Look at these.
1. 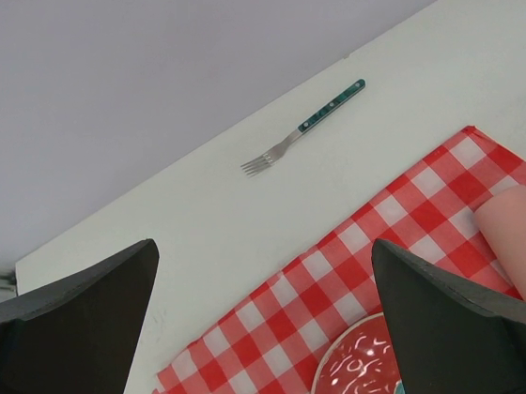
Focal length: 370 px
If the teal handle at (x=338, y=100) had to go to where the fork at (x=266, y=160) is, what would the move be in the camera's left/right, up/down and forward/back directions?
left by 10.5 cm, down by 8.5 cm, forward by 1.9 cm
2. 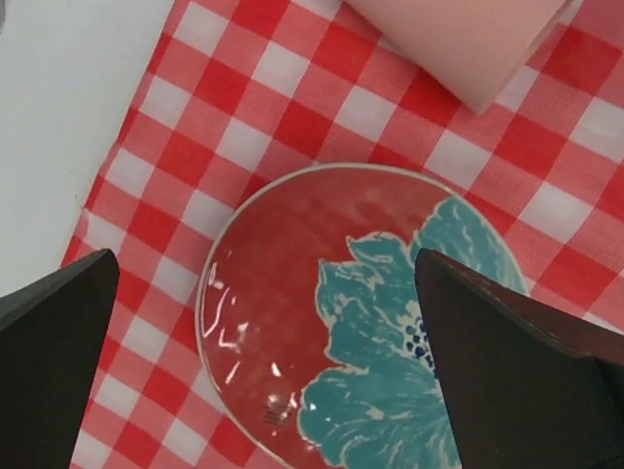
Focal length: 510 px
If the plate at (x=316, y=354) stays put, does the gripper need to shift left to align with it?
no
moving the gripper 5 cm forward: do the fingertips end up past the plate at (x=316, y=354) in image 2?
no
